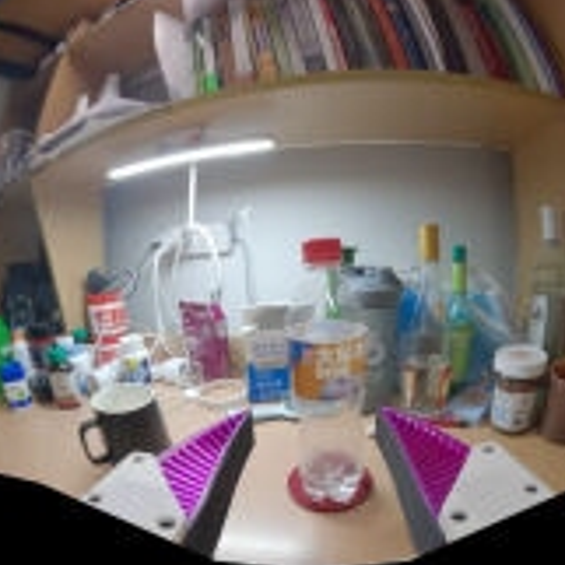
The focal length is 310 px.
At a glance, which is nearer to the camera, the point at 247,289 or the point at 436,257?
the point at 436,257

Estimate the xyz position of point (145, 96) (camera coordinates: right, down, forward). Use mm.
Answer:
(-424, -553, 719)

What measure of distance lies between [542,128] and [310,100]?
40.3cm

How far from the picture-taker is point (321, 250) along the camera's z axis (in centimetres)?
22.1

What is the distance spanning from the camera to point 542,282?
340mm

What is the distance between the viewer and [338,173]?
2.159 ft

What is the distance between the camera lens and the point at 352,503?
24.2cm

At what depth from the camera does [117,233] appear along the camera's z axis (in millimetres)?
751

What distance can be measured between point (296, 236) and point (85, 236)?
0.540 metres

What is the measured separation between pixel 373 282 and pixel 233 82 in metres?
0.355

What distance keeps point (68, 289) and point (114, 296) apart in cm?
12.9

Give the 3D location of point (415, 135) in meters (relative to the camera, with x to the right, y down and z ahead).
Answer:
(0.247, -0.286, 0.498)

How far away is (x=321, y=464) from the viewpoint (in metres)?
0.207

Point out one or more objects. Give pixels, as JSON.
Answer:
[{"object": "water bottle", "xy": [331, 335]}, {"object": "plastic bottle", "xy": [331, 472]}]

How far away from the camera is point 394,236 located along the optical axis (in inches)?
25.40

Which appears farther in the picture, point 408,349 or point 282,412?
point 282,412

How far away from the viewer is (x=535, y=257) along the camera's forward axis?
452 millimetres

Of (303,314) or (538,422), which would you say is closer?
(303,314)
